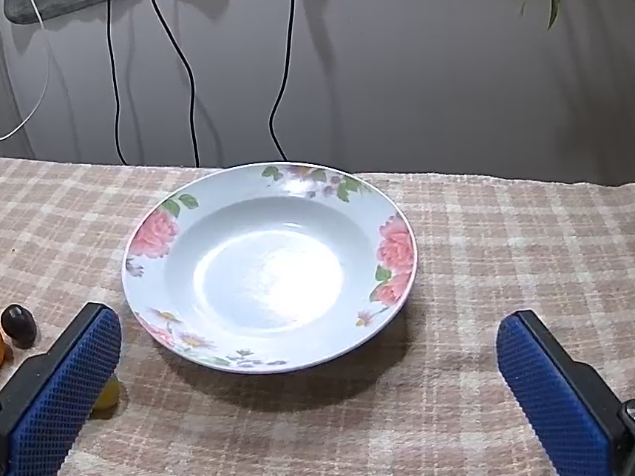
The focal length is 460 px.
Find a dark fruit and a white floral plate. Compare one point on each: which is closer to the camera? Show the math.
Dark fruit: at (20, 327), depth ≈ 23.5 cm
White floral plate: at (262, 270), depth ≈ 29.2 cm
Comparison: 23.5 < 29.2
Closer to the camera: dark fruit
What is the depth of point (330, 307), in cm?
26.0
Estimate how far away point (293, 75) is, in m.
0.54
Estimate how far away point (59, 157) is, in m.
0.65
